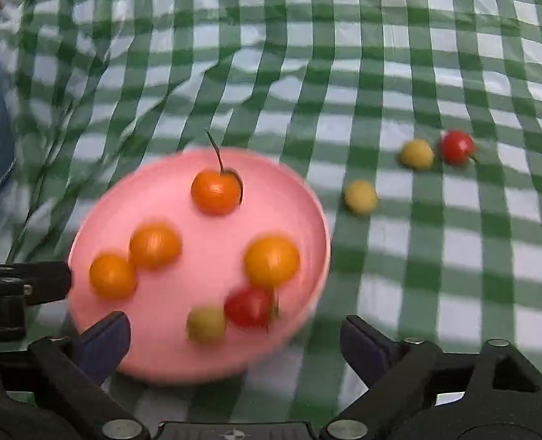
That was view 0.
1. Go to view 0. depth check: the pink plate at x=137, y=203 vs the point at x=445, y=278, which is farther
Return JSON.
{"value": "pink plate at x=137, y=203"}
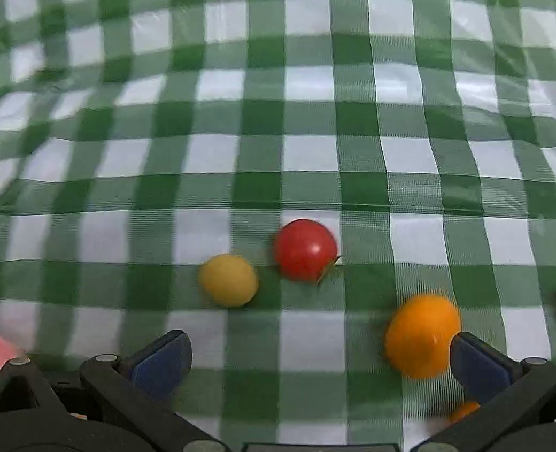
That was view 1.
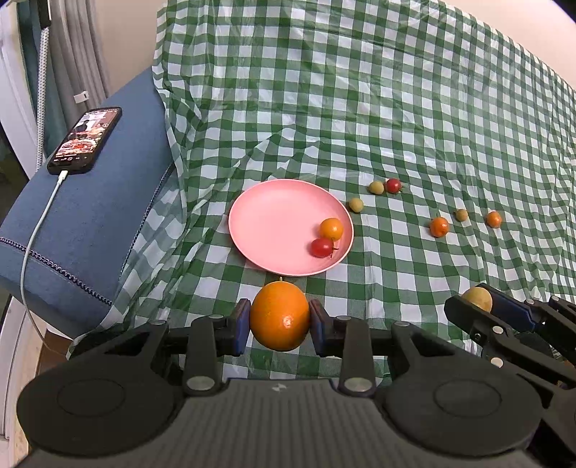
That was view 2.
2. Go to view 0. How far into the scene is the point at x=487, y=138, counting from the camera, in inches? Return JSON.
{"value_in": 13.0}
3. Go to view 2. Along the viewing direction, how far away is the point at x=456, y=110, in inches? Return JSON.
{"value_in": 22.0}
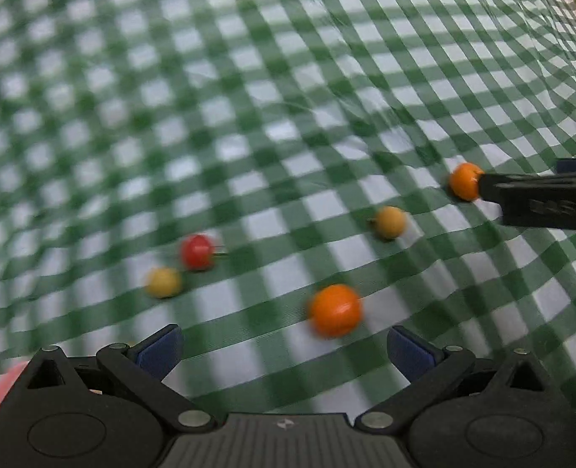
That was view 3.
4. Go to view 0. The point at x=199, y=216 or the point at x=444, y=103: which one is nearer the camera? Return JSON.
{"value": "point at x=199, y=216"}
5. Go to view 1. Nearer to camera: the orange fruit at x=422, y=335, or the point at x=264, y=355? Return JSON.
{"value": "orange fruit at x=422, y=335"}
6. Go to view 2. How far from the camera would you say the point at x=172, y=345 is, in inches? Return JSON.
{"value_in": 3.4}
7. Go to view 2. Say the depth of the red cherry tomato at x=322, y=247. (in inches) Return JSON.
{"value_in": 15.5}
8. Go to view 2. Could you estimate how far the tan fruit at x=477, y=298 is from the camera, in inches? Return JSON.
{"value_in": 5.4}
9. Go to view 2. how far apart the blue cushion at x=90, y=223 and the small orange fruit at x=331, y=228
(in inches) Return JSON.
{"value_in": 13.3}
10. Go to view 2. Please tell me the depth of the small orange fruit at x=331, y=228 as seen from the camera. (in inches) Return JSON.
{"value_in": 16.0}
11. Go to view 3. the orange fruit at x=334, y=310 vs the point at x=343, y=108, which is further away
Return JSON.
{"value": "point at x=343, y=108"}
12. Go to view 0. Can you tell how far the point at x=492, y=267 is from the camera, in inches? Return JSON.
{"value_in": 10.0}
